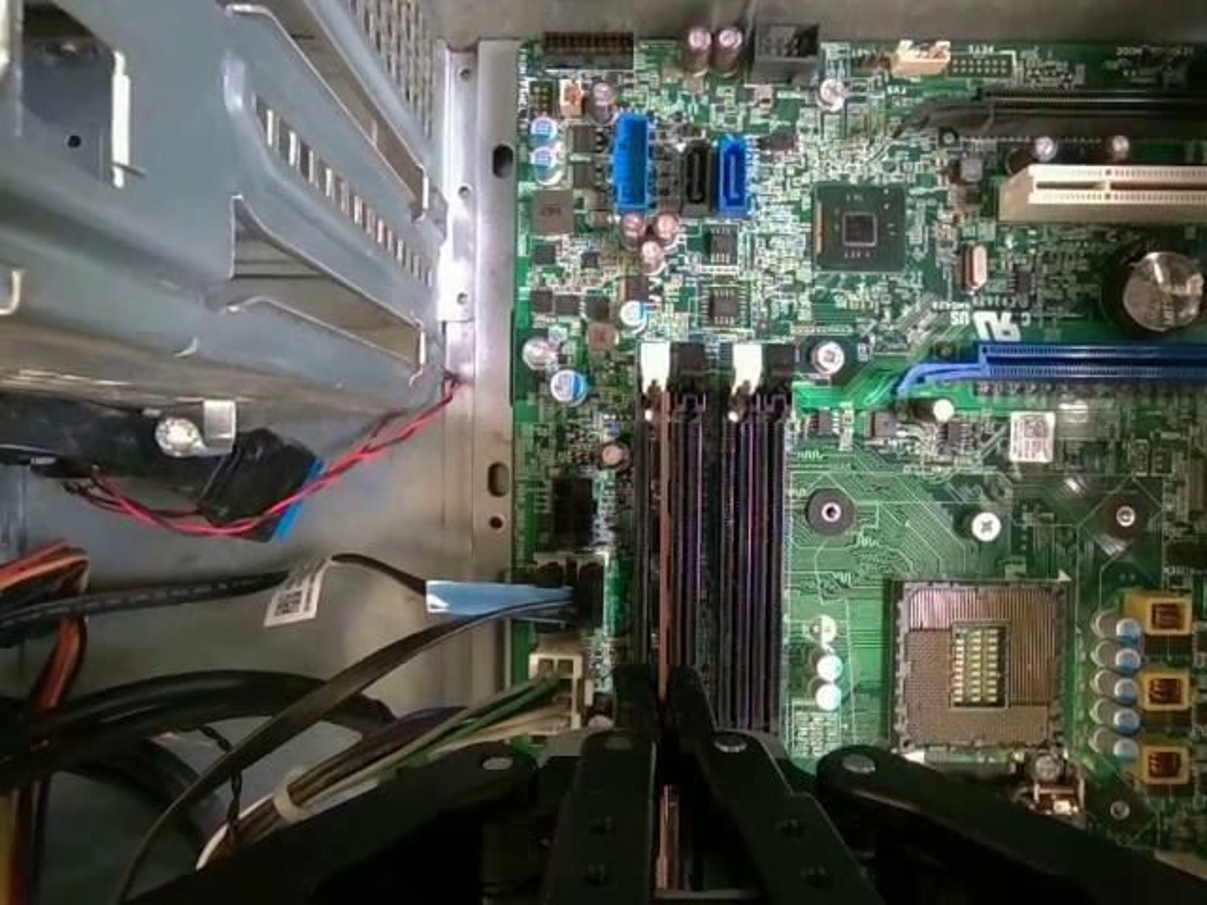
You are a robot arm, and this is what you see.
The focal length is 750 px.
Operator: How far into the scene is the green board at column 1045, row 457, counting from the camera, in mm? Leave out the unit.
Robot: 188
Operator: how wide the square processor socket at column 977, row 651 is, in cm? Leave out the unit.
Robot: 4.2
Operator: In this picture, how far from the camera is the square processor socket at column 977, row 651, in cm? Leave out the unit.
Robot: 18.8
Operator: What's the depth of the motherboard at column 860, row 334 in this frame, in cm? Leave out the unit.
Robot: 18.8
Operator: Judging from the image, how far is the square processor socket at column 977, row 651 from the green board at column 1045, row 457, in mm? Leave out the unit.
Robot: 52
